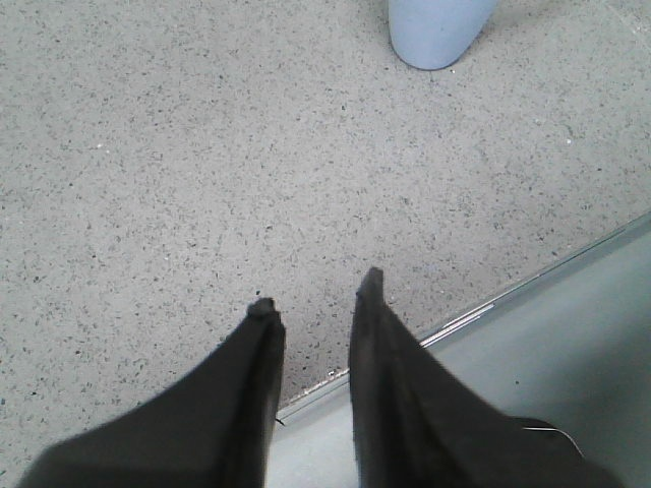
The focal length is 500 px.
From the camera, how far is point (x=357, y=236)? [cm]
Approximately 31.2 centimetres
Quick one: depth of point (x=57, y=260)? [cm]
Approximately 29.9 centimetres
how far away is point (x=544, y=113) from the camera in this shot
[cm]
Approximately 35.3 centimetres
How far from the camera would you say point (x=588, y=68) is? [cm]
Approximately 37.0 centimetres
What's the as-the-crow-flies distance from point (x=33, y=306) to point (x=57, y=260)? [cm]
Approximately 2.9 centimetres
